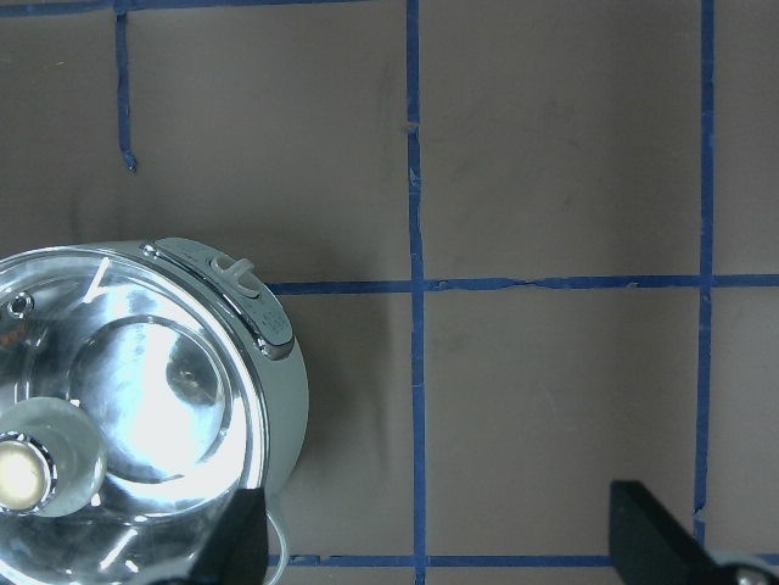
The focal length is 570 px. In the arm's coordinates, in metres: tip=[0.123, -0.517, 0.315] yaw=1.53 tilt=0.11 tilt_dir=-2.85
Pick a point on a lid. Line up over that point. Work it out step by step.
Lid: at (106, 334)
Spot straight below the gripper: (422, 360)
Error right in the image ≈ -0.243 m
Error up in the image ≈ 0.029 m
Image right, in the arm's axes = (cos(yaw), sin(yaw)) = (cos(1.53), sin(1.53)) = (0.041, 0.999)
Image up, in the arm's axes = (-sin(yaw), cos(yaw)) = (-0.999, 0.041)
Move = error right × image right + error up × image up = -0.243 × (0.041, 0.999) + 0.029 × (-0.999, 0.041) = (-0.039, -0.242) m
Goal = tip + move = (0.123, -0.517) + (-0.039, -0.242) = (0.084, -0.759) m
Length of the move = √((-0.039)² + (-0.242)²) = 0.245 m
Lined up before moving (within 0.02 m)? 0.245 ≥ 0.02, so no
